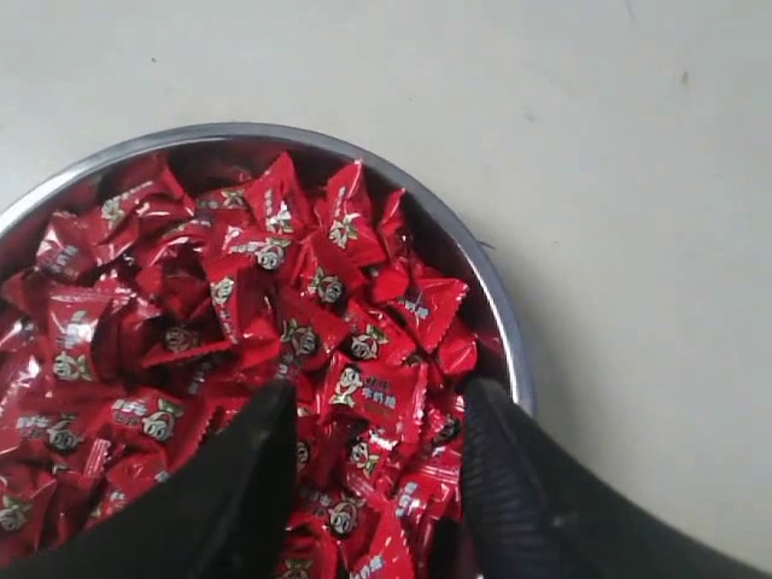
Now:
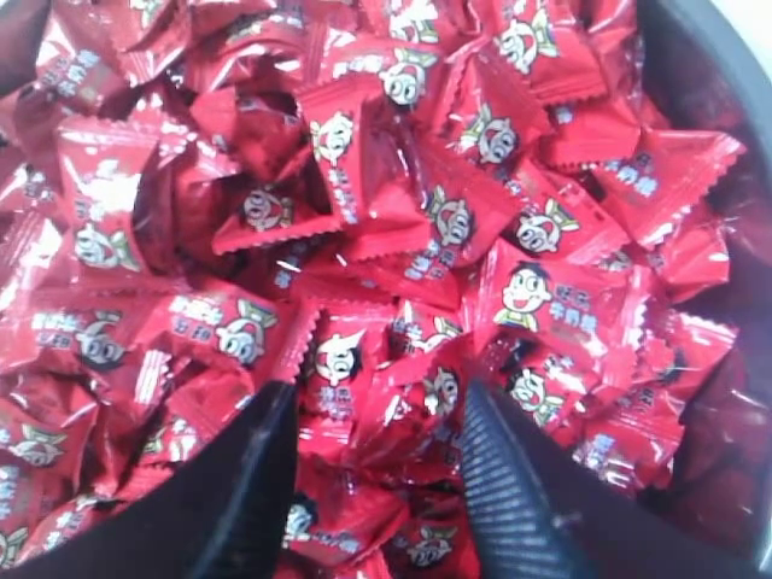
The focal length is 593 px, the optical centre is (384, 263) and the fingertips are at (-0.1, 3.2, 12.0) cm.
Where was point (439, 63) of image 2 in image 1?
[294, 244]
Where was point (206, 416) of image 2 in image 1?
[134, 487]
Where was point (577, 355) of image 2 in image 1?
[384, 423]
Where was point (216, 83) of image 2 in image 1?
[153, 261]
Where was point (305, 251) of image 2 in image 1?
[210, 368]
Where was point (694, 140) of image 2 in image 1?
[442, 284]
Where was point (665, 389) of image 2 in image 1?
[448, 445]
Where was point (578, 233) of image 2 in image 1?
[388, 345]
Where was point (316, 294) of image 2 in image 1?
[214, 396]
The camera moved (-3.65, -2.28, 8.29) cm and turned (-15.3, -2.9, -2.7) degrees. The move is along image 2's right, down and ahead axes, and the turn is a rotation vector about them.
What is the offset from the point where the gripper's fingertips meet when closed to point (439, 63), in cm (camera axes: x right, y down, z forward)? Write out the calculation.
Same point in image 1: (294, 244)
Lens distortion: small
With the camera's turn undone = (294, 244) rotated by (15.3, 2.9, 2.7) degrees = (326, 77)
Shift in x = 326 - 439 = -113 px
Pixels from centre = 326 - 384 = -58 px
Depth = (focal length × move right - pixels from centre × move ahead) / shift = (593 × (-3.65) - (-58) × 8.29) / (-113) = (-2164.45 - (-480.82)) / (-113) = -1683.63 / (-113) = 14.9 cm
Right of the camera = (x - centre x) × depth / focal length = (439 - 384) × 14.9 / 593 = 1.4 cm
Down from the camera = (y - centre y) × depth / focal length = (63 - 263) × 14.9 / 593 = -5.0 cm
Offset = (right, down, depth) - fingertips = (1.4, -5.0, 14.9) - (-0.1, 3.2, 12.0) = (1.5, -8.2, 2.9) cm
Would the fingertips close on that exact spot? no
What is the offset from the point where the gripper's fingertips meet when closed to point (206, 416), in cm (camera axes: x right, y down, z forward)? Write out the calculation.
Same point in image 1: (134, 487)
Lens distortion: small
With the camera's turn undone = (134, 487) rotated by (15.3, 2.9, 2.7) degrees = (176, 306)
Shift in y = 306 - 416 = -110 px
Pixels from centre = 306 - 263 = 43 px
Depth = (focal length × move down - pixels from centre × move ahead) / shift = (593 × (-2.28) - 43 × 8.29) / (-110) = (-1352.04 - 356.47) / (-110) = -1708.51 / (-110) = 15.5 cm
Right of the camera = (x - centre x) × depth / focal length = (206 - 384) × 15.5 / 593 = -4.7 cm
Down from the camera = (y - centre y) × depth / focal length = (416 - 263) × 15.5 / 593 = 4.0 cm
Offset = (right, down, depth) - fingertips = (-4.7, 4.0, 15.5) - (-0.1, 3.2, 12.0) = (-4.6, 0.8, 3.5) cm
Would the fingertips close on that exact spot? no
